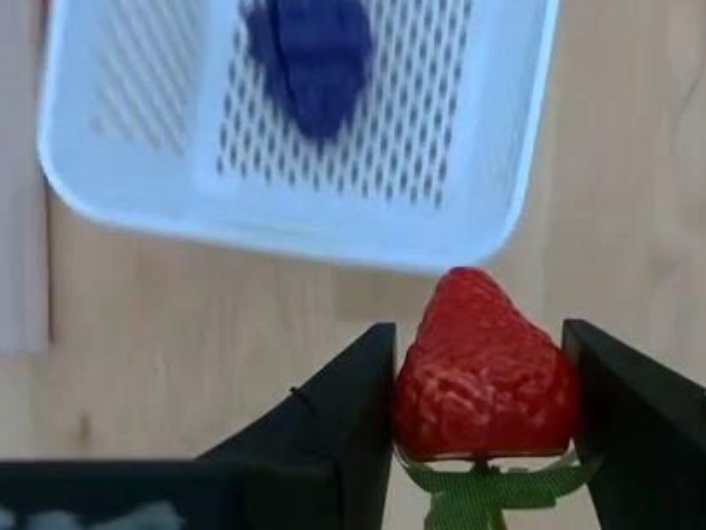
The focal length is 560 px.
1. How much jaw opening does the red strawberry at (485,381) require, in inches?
1.1 in
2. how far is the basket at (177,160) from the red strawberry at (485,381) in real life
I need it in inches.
7.8 in
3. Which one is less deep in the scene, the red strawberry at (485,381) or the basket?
the red strawberry
